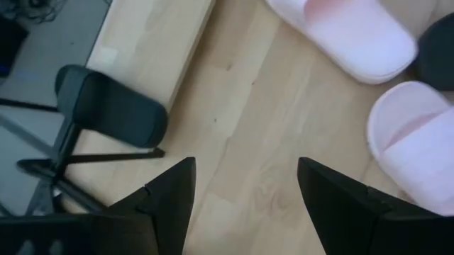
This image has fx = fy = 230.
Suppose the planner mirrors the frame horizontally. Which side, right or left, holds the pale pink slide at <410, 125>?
Left
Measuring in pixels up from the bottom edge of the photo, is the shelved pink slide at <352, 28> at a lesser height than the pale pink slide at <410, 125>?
No
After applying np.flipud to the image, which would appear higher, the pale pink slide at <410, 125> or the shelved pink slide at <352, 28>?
The pale pink slide
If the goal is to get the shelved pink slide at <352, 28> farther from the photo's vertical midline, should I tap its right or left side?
Left
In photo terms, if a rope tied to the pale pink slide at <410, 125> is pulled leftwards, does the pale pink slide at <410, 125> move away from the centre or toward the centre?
Toward the centre
